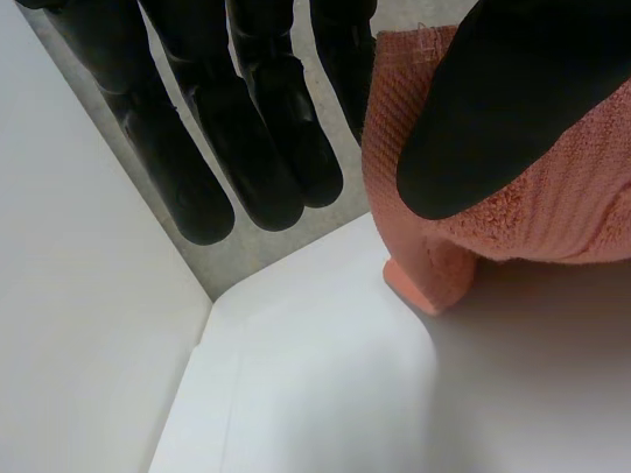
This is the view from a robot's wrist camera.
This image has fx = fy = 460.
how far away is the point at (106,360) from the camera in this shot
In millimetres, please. 393mm.
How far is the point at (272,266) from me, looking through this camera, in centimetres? Roughly 69.8cm from the viewpoint.
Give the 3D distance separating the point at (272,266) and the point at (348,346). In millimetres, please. I'd say 344mm.
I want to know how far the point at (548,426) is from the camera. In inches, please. That's 8.3in.
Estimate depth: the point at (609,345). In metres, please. Estimated at 0.236m.
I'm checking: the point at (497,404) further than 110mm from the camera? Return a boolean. true
